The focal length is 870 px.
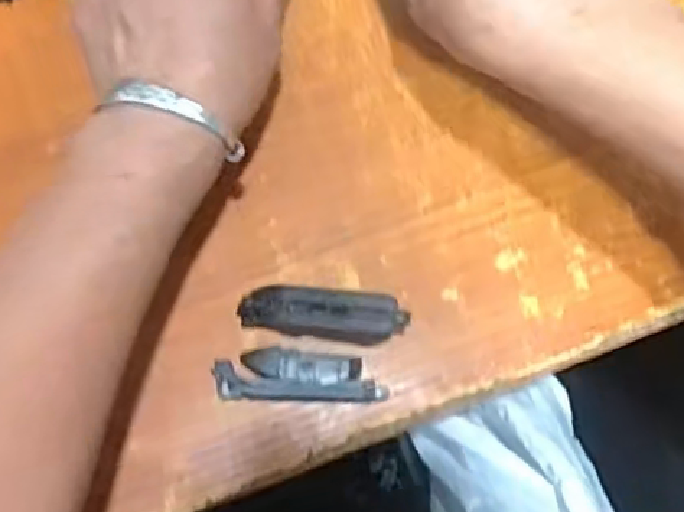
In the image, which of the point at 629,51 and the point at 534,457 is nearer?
the point at 629,51

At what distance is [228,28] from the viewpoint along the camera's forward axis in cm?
35.3

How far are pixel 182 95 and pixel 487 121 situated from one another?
0.152 metres

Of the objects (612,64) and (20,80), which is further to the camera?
(20,80)

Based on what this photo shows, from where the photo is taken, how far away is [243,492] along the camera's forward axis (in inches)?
14.85

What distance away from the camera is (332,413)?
15.10 inches

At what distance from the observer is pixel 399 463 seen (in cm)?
55.8

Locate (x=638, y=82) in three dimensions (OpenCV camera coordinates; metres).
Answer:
(0.102, -0.059, 0.306)

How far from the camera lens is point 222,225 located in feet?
1.327

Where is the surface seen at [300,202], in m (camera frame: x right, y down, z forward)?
(-0.019, -0.024, 0.411)

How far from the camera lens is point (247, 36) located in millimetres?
363

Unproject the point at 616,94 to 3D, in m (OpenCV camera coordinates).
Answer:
(0.095, -0.055, 0.308)

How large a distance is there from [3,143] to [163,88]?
0.116 m

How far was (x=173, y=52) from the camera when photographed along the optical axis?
13.50 inches

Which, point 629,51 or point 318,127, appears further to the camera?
point 318,127

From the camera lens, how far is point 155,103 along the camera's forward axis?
337 mm

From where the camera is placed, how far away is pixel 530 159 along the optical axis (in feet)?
1.362

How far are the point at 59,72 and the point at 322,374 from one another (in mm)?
194

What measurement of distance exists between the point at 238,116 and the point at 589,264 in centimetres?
17.3

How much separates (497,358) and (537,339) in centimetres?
2.1

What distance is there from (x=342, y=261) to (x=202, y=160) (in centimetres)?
9.2
